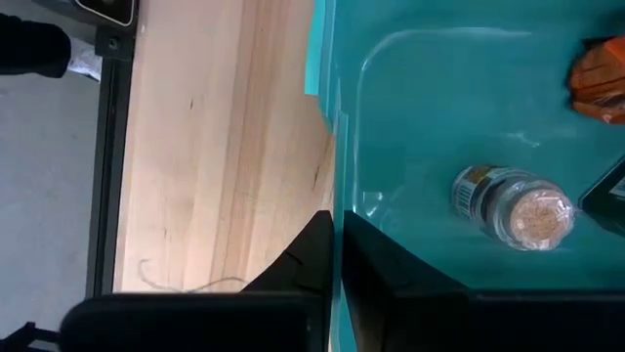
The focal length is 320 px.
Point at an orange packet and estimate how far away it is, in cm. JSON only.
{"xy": [601, 68], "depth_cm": 17.3}
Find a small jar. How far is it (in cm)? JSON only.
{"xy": [513, 207], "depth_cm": 15.4}
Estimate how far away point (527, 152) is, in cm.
19.8
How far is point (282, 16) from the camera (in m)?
0.200
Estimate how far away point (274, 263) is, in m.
0.069
